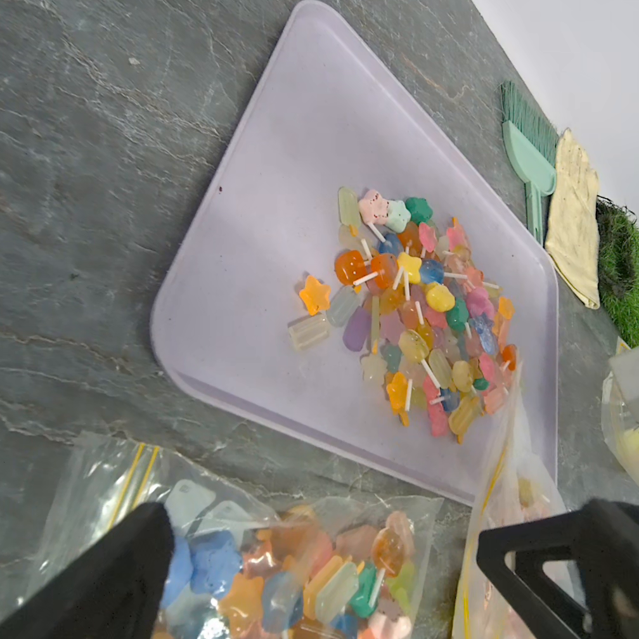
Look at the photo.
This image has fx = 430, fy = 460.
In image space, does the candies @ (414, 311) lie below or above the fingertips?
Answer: above
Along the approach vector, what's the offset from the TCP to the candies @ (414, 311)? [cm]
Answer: 18.8
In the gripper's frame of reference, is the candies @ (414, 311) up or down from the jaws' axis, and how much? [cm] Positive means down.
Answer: 5.7
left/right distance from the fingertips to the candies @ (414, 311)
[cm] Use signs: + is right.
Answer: 3.6
